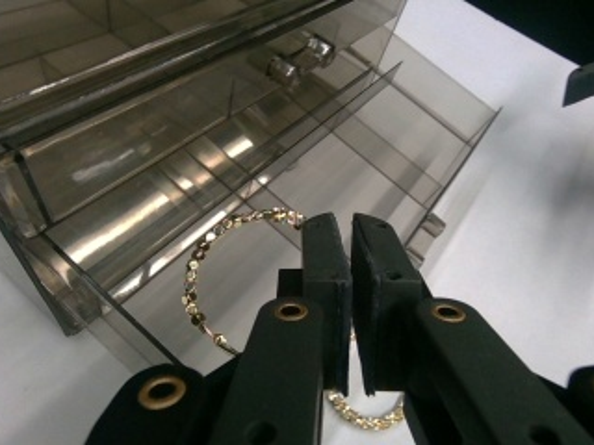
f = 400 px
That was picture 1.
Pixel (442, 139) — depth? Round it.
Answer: I'd say 30 cm.
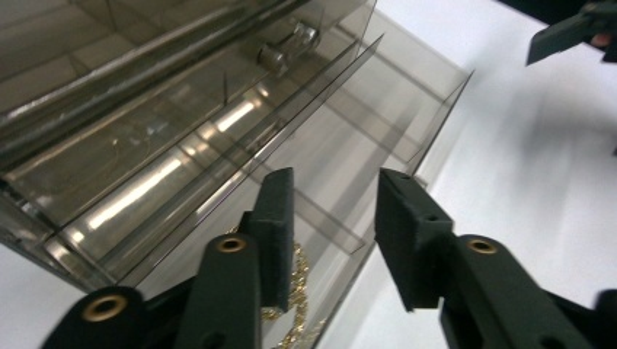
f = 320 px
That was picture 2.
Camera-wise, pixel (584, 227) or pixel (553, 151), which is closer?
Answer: It's pixel (584, 227).
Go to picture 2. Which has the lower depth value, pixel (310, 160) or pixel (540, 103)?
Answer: That's pixel (310, 160).
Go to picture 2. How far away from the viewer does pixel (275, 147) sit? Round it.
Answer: 22 cm.
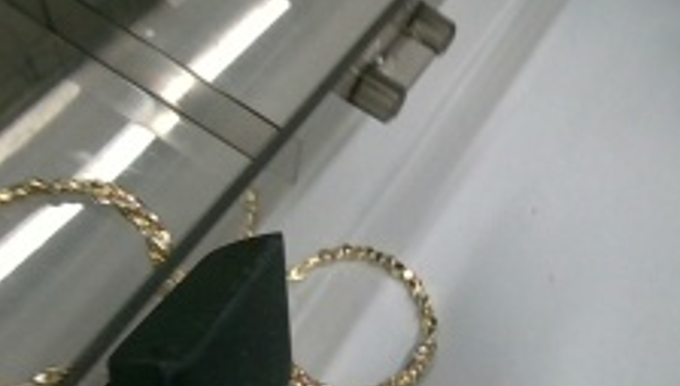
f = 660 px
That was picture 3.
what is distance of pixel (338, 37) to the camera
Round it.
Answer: 22 cm, roughly.
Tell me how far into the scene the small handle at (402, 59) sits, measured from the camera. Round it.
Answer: Close to 16 cm.
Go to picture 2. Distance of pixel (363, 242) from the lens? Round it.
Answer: It's 19 cm away.
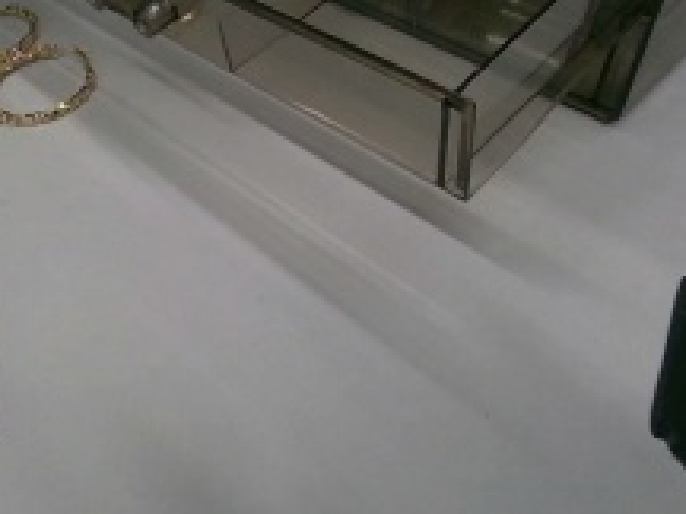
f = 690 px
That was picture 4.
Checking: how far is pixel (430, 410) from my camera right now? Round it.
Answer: It's about 16 cm away.
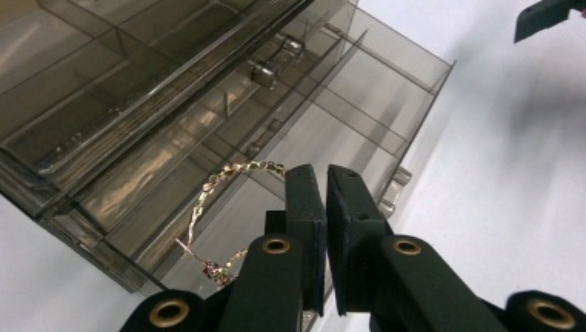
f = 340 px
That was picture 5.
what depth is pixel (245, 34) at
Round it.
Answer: 14 cm or so.
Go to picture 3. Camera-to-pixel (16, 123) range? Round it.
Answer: 19 cm.
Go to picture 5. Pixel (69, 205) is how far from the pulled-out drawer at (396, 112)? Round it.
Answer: Just about 24 cm.
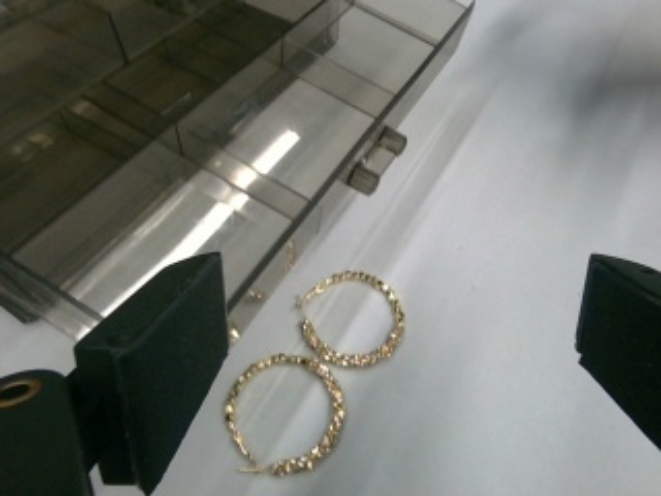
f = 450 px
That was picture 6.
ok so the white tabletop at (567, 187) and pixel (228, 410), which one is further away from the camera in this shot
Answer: The white tabletop at (567, 187).
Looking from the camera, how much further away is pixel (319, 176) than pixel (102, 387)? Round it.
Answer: 17 cm behind.
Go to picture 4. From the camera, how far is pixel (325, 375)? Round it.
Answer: The camera is 17 cm from pixel (325, 375).
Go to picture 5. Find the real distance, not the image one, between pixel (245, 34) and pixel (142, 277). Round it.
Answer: About 13 cm, straight-line.
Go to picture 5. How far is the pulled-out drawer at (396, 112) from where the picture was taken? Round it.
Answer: It's roughly 28 cm from the lens.
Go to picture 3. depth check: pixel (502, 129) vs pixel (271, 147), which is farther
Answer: Pixel (502, 129), it's more distant.
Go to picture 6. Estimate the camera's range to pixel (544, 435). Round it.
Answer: It's roughly 17 cm from the lens.
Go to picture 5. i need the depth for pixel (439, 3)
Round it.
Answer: The depth is 37 cm.
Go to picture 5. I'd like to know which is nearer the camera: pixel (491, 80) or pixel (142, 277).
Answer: Pixel (142, 277), I think.
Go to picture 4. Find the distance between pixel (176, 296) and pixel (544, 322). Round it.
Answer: The distance is about 9 cm.
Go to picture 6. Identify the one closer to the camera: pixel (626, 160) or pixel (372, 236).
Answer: Pixel (372, 236), it seems.
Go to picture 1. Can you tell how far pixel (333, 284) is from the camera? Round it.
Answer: 8 cm from the camera.
